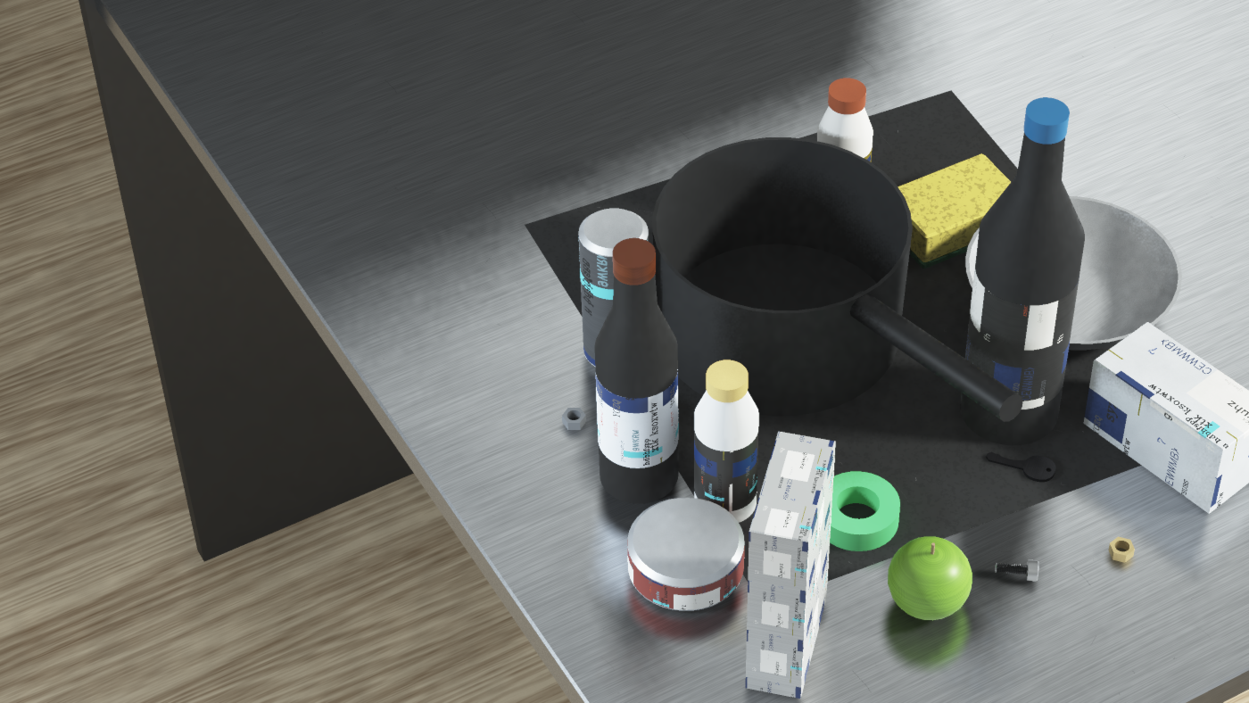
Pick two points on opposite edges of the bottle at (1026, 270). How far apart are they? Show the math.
Real size ≈ 7.5 cm
Edge pixels: (975, 263), (1079, 278)
Apparent size = sqrt((1079 - 975)^2 + (278 - 263)^2) = 105 px
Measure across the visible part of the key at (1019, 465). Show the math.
Real size ≈ 5.0 cm
Edge pixels: (989, 460), (1055, 471)
Apparent size = sqrt((1055 - 989)^2 + (471 - 460)^2) = 67 px
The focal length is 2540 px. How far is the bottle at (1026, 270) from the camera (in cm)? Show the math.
Depth = focal length * real size / apparent size = 2540 * 7.5 / 105 = 181.4 cm
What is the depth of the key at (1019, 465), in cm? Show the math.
Depth = focal length * real size / apparent size = 2540 * 5.0 / 67 = 189.6 cm
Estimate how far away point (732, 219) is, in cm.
207.5
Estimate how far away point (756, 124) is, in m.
2.216
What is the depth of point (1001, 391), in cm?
178.8
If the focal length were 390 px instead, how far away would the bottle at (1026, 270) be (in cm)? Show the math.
Depth = focal length * real size / apparent size = 390 * 7.5 / 105 = 27.9 cm
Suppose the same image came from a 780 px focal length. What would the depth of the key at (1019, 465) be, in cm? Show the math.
Depth = focal length * real size / apparent size = 780 * 5.0 / 67 = 58.2 cm
